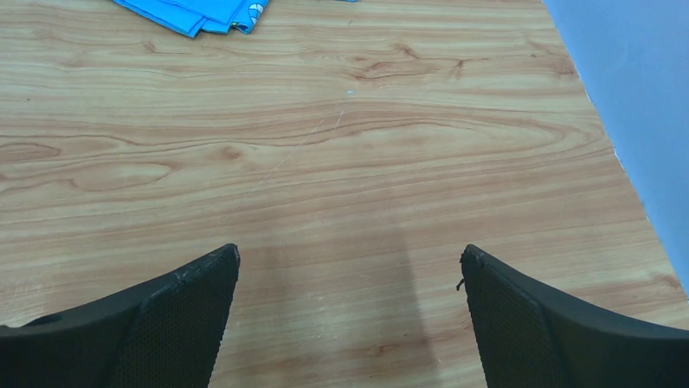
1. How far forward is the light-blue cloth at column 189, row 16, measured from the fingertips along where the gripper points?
14.6 cm.
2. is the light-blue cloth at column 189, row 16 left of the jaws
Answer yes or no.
Yes.
